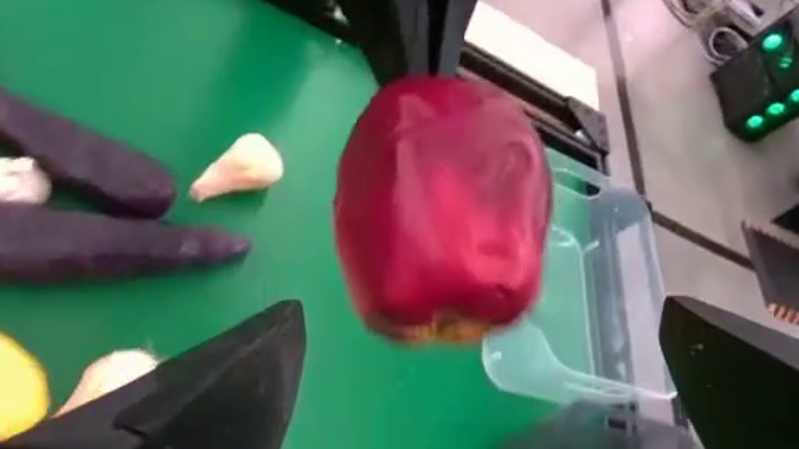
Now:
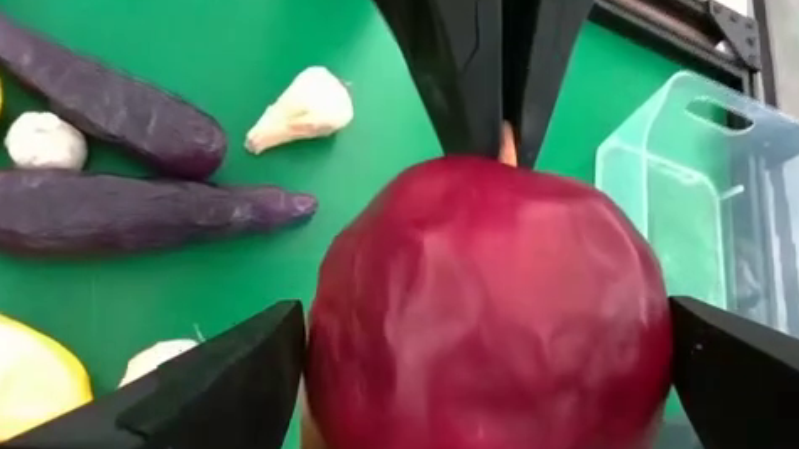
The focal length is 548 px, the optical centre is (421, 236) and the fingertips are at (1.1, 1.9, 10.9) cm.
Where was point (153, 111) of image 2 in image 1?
[116, 161]
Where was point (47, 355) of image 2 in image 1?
[18, 359]
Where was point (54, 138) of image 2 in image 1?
[25, 180]
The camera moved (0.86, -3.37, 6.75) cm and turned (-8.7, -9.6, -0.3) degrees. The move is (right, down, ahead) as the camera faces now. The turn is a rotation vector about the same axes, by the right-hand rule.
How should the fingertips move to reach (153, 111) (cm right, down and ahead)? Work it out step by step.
Same point in image 1: (116, 161)
Lens distortion: small
Corrected for the turn = (116, 161) rotated by (8.7, 9.6, 0.3) degrees = (220, 81)
Shift in x = 220 - 153 = 67 px
Pixels from centre = 220 - 421 = -201 px
Depth = (focal length * move right - pixels from centre * move ahead) / shift = (548 * 0.86 - (-201) * 6.75) / 67 = (471.28 - (-1356.75)) / 67 = 1828.03 / 67 = 27.3 cm
Right of the camera: about -13.5 cm
Down from the camera: about -6.2 cm
From the fingertips = (right, down, depth) - fingertips = (-13.5, -6.2, 27.3) - (1.1, 1.9, 10.9) = (-14.6, -8.1, 16.4) cm
Between the fingers? no
